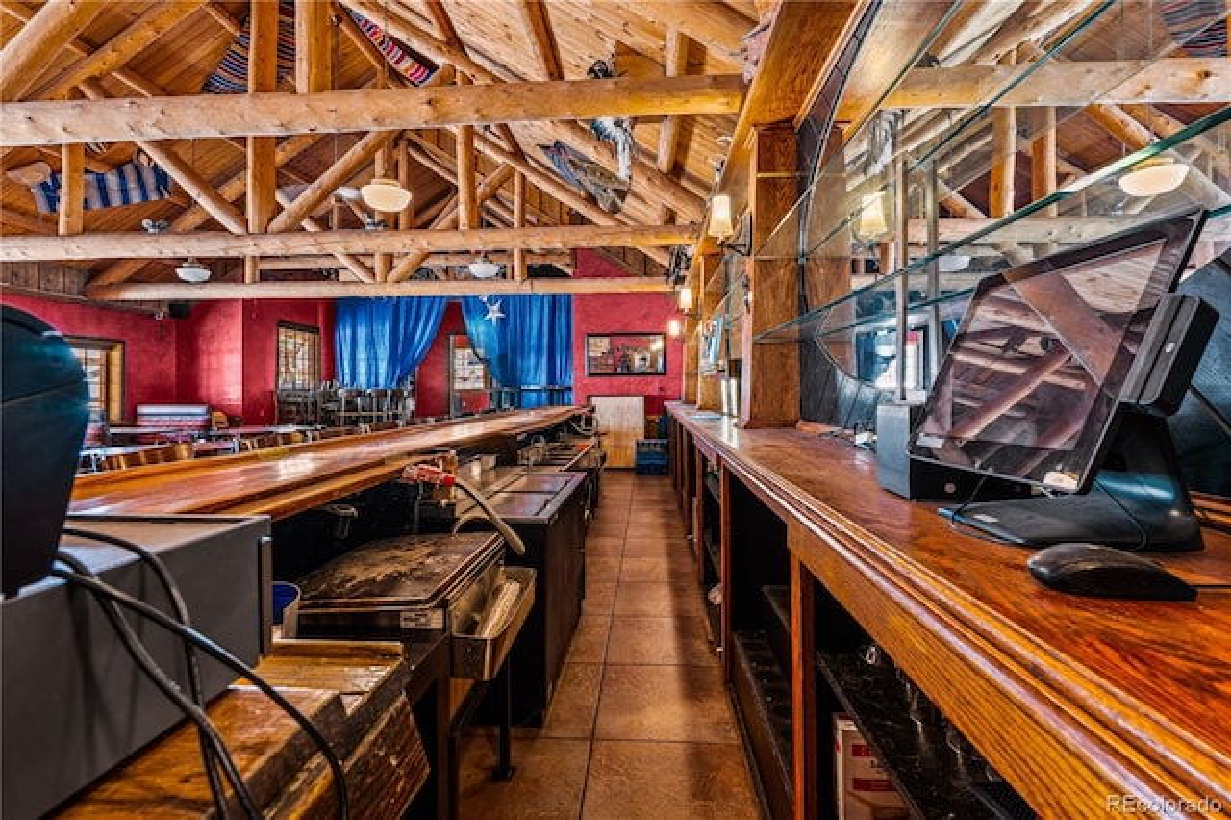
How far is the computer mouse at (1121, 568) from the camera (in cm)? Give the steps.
Edges: (1028, 570), (1196, 588)
Real size ≈ 15.1 cm
Size in pixels = sqrt((1196 - 1028)^2 + (588 - 570)^2) = 169 px
Focal length ≈ 540 px
Depth = focal length * real size / size in pixels = 540 * 15.1 / 169 = 48.2 cm
